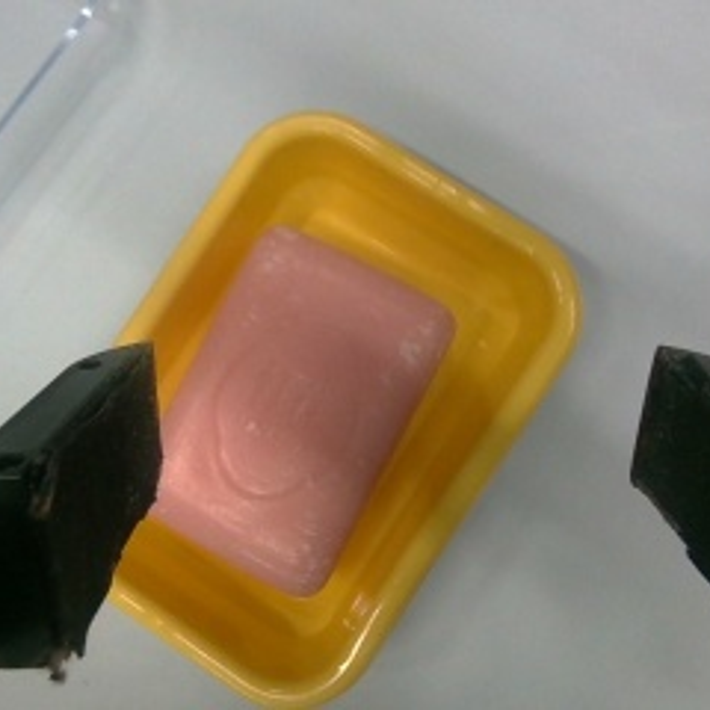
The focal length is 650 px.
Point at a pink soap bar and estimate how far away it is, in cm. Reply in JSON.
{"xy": [300, 406], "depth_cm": 14.6}
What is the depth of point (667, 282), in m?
0.185
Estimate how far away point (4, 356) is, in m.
0.195
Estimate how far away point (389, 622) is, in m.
0.148
